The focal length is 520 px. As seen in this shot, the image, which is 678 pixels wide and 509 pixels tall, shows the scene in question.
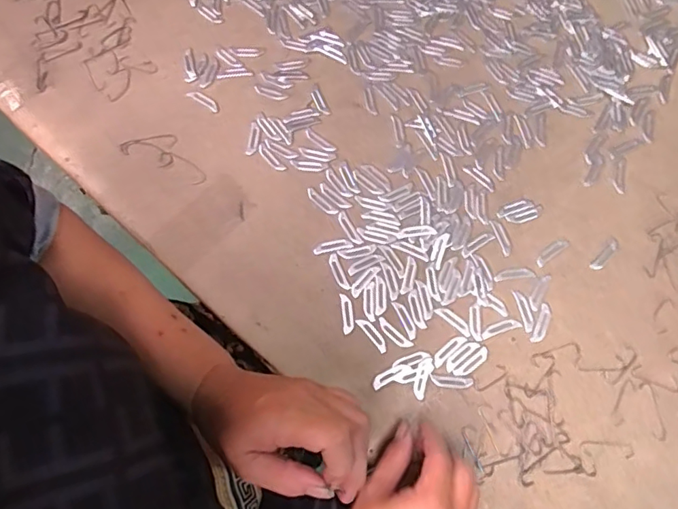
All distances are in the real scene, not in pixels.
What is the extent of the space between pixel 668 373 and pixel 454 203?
0.752ft

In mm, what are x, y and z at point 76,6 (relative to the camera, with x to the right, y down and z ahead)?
(-279, -263, 547)

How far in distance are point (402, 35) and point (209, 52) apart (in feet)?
0.650

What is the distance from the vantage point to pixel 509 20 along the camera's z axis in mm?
541

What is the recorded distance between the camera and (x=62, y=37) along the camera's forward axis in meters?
0.535

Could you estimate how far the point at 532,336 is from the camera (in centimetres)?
45.1

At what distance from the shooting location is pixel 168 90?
51.6 centimetres

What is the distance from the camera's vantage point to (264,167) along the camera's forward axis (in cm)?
49.3

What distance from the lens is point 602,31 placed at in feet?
1.757

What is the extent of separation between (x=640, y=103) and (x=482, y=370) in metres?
0.310

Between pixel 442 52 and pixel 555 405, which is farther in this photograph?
pixel 442 52

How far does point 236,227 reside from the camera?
18.74 inches

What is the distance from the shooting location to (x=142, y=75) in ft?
1.715

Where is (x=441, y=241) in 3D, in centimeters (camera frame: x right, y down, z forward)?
(9.2, -1.2, 47.1)

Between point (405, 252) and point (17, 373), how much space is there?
313mm

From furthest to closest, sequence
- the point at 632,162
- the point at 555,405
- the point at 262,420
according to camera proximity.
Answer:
the point at 632,162 → the point at 555,405 → the point at 262,420

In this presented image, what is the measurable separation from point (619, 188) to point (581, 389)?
7.48 inches

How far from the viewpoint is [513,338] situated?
451 millimetres

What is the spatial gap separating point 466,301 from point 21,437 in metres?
0.341

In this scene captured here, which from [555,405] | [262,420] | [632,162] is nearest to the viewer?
[262,420]

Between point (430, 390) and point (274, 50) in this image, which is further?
point (274, 50)

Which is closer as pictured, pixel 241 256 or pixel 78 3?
pixel 241 256

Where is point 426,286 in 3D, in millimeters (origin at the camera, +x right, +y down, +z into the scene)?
(76, 28, 461)
